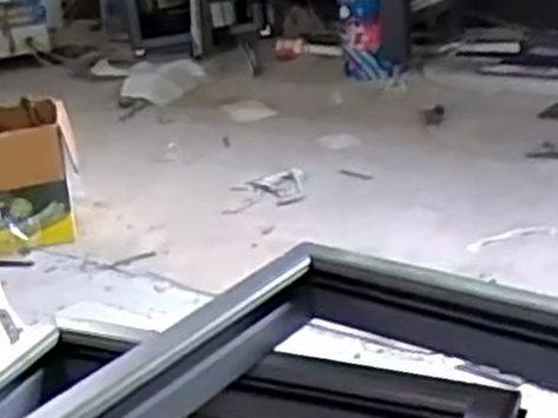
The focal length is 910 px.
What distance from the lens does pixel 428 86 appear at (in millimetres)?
2795

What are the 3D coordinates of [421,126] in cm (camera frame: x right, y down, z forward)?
(39.0, -22.6, 251.2)

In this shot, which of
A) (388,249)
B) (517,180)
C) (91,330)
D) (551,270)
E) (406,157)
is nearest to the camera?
(91,330)

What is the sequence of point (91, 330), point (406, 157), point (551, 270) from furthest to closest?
1. point (406, 157)
2. point (551, 270)
3. point (91, 330)

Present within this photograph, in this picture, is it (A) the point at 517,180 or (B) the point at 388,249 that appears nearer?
(B) the point at 388,249

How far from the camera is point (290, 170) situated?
2.197m

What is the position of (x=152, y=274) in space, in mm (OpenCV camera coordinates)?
(-239, 125, 1716)

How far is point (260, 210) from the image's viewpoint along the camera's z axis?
199.4 centimetres

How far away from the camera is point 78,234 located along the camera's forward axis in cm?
193.2

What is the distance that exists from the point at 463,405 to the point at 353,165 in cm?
140.4

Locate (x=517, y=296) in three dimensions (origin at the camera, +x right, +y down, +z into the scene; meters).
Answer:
(0.223, 0.082, 0.865)

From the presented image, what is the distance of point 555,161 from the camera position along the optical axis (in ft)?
6.933

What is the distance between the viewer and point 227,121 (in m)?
2.647

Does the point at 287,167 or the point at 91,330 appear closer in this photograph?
the point at 91,330

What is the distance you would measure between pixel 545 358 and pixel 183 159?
60.76 inches

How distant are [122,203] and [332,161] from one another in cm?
53.0

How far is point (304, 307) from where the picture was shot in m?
0.996

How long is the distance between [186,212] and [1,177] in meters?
0.423

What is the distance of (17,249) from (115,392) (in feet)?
3.763

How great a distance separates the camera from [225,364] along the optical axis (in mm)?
893

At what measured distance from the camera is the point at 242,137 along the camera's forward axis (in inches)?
97.55

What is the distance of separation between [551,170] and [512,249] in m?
0.470

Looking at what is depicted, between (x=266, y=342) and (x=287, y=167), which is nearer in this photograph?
(x=266, y=342)
